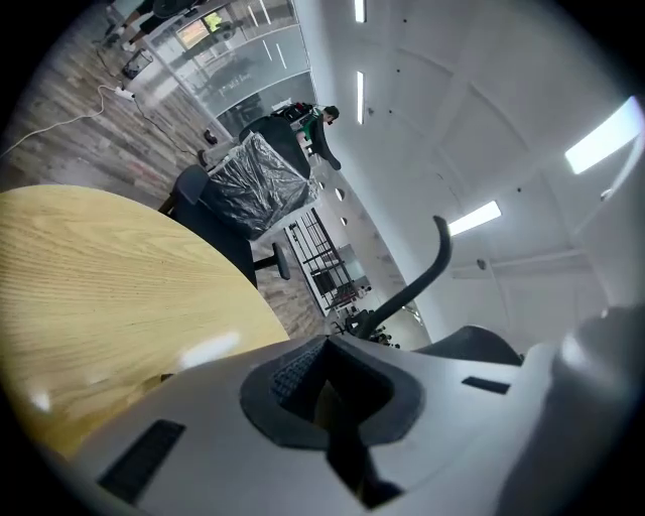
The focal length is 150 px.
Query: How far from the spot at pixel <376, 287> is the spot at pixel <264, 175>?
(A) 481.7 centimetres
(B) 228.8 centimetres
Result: A
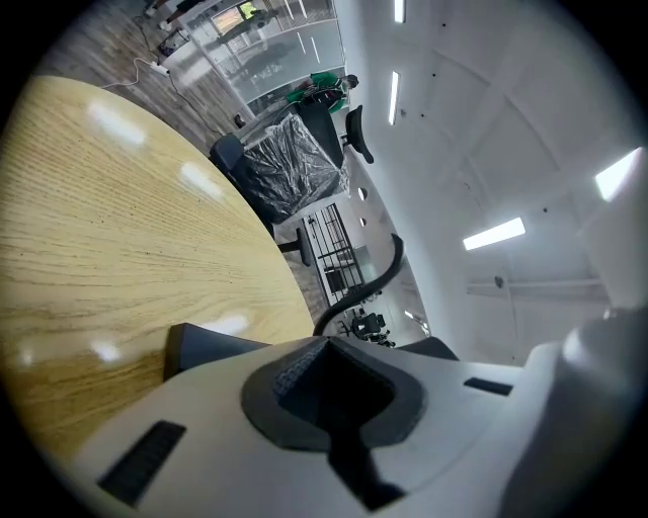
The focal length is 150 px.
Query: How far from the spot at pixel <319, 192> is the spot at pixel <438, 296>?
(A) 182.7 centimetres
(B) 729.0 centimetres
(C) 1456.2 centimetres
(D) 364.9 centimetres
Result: D
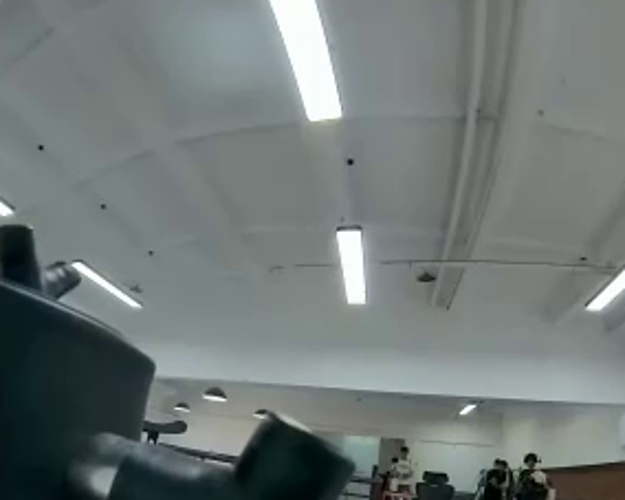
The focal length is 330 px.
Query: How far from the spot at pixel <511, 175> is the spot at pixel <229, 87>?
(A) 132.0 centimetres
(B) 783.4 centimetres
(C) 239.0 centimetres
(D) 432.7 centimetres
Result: C
